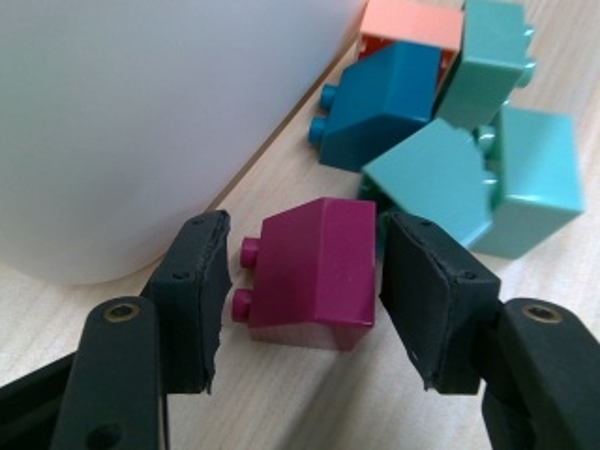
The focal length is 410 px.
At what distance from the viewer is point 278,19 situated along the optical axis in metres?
0.101

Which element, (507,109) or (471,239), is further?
(507,109)

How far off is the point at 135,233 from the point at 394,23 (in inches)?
4.13

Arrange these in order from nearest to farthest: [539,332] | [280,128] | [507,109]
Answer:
[539,332], [507,109], [280,128]

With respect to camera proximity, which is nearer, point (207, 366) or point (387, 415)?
point (207, 366)

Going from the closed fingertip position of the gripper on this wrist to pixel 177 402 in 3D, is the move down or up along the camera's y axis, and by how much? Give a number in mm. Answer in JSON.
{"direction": "down", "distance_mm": 41}

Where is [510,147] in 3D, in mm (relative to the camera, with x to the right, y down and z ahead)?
(56, -21, 112)

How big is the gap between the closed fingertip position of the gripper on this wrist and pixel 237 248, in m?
0.026

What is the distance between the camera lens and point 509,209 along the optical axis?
0.354ft

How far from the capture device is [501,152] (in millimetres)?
112

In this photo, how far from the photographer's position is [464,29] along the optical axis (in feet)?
0.441

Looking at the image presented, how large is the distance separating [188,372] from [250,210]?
0.068 m

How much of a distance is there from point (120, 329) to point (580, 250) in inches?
5.44

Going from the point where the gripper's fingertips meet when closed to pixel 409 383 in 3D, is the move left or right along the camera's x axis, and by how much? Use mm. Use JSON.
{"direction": "right", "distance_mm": 28}

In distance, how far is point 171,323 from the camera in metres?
0.073

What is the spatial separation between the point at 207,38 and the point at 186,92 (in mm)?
11

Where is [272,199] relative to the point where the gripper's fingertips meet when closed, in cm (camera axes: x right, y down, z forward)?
(-1.1, -1.6, 2.4)

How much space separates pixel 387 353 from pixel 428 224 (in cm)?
4.6

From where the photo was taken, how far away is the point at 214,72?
0.088 metres

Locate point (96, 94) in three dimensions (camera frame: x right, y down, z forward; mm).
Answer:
(-33, -21, 65)

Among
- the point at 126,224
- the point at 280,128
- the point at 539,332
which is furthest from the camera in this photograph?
the point at 280,128

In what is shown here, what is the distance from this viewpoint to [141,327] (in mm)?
63

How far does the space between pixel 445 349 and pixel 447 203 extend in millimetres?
36

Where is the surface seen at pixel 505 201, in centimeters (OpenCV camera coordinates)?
(5.1, -0.6, 10.6)

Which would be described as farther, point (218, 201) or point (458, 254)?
point (218, 201)

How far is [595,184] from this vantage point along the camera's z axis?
0.480 ft

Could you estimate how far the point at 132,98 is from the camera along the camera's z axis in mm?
71
